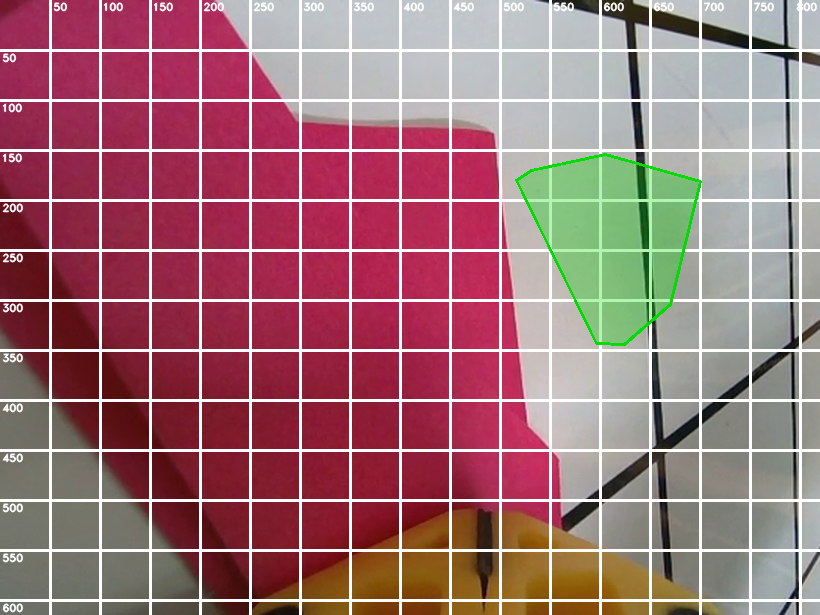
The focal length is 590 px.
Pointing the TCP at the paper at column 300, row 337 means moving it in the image up.
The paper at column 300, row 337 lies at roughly 3 inches from the camera.
